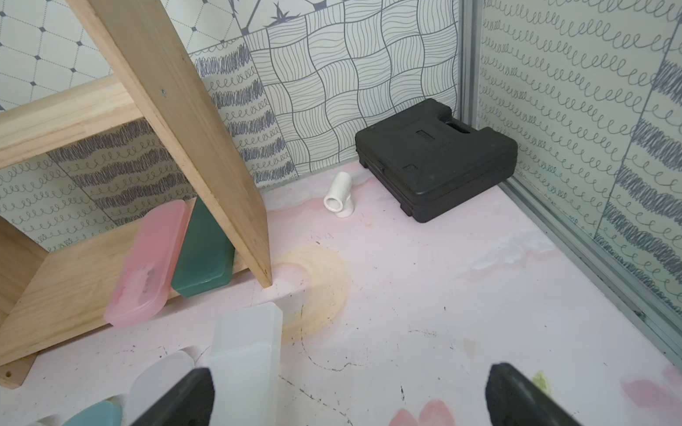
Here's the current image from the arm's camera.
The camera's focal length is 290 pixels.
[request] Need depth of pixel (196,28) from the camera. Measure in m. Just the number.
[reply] 0.484
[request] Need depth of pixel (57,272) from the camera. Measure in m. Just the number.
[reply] 0.497
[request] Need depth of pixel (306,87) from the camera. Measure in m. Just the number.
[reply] 0.570
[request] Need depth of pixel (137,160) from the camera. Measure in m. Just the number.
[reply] 0.594
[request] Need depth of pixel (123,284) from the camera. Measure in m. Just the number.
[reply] 0.407
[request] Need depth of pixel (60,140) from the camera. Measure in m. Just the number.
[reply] 0.271
